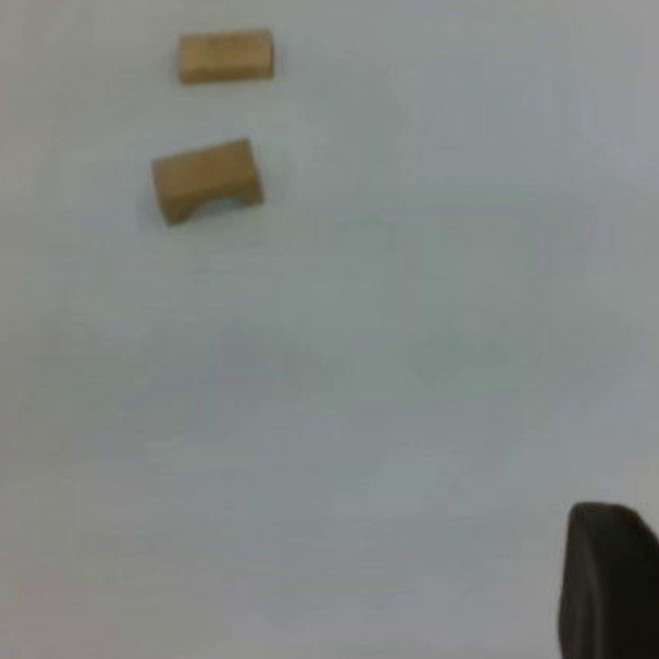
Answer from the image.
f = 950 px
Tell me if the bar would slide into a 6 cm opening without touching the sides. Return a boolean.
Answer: True
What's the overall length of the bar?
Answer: 6.7 cm.
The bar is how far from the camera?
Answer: 66.5 cm.
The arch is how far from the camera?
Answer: 58.1 cm.
